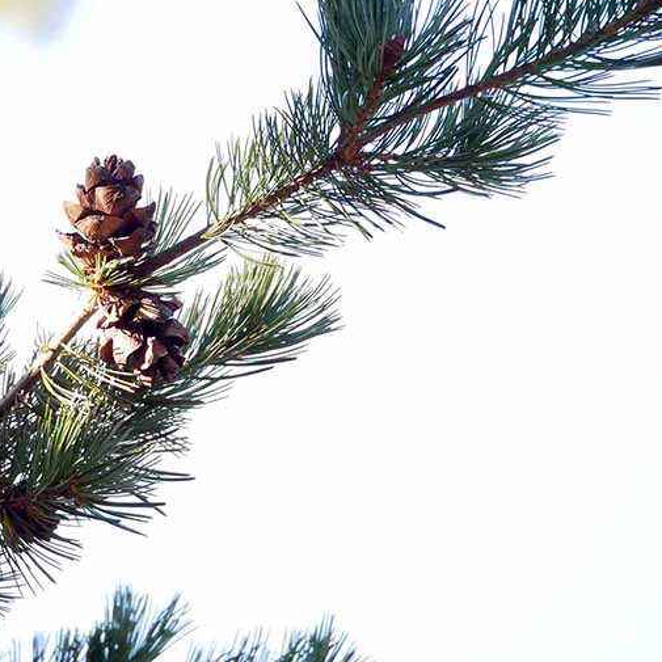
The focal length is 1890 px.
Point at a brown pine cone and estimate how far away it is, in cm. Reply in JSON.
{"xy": [109, 214], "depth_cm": 102.9}
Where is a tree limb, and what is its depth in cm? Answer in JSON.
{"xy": [274, 197], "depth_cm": 102.9}
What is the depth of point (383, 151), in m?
1.011
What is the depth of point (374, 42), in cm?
97.1
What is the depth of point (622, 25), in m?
0.972
